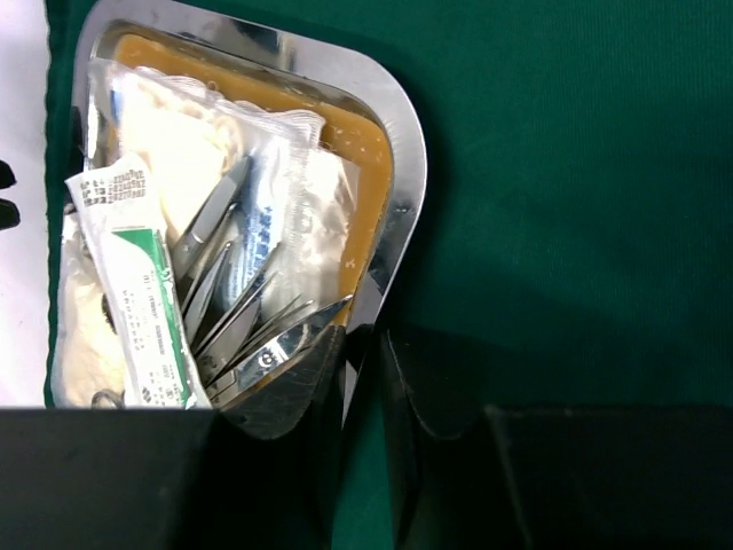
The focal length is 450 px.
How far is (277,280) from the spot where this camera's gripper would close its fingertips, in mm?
34

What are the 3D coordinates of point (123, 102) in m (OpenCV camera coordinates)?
(-0.094, -0.066, 0.174)

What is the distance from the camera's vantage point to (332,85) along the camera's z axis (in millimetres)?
137

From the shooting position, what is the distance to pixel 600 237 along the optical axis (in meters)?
0.115

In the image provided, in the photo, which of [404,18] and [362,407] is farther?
[362,407]

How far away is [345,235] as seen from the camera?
15.0cm

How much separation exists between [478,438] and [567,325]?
0.102 meters

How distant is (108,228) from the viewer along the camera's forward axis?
186 millimetres

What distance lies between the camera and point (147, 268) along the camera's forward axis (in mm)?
178

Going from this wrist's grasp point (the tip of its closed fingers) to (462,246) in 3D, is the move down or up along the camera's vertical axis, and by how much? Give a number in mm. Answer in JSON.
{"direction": "up", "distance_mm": 27}

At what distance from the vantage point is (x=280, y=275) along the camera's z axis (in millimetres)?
159

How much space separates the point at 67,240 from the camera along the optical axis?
238mm

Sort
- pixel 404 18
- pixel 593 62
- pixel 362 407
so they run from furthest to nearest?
1. pixel 362 407
2. pixel 404 18
3. pixel 593 62

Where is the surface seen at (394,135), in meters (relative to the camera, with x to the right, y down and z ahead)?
(0.009, -0.039, 0.129)

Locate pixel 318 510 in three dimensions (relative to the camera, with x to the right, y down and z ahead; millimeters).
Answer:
(-8, 40, 76)

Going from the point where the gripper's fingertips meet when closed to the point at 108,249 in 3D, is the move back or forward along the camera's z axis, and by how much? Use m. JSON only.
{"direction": "forward", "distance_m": 0.039}

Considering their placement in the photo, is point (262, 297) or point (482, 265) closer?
point (482, 265)

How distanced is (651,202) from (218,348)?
15.4 cm

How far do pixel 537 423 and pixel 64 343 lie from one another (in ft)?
0.931

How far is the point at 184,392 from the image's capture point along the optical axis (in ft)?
0.600

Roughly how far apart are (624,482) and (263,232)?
0.138 meters

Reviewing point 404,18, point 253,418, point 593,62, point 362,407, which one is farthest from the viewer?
point 362,407

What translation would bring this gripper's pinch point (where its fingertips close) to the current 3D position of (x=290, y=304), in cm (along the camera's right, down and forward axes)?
(-2.4, -0.8, 1.4)

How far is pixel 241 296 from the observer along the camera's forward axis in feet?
0.558

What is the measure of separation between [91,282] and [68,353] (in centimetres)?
5.0

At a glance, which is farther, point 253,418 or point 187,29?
point 187,29

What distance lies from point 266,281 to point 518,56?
0.106m
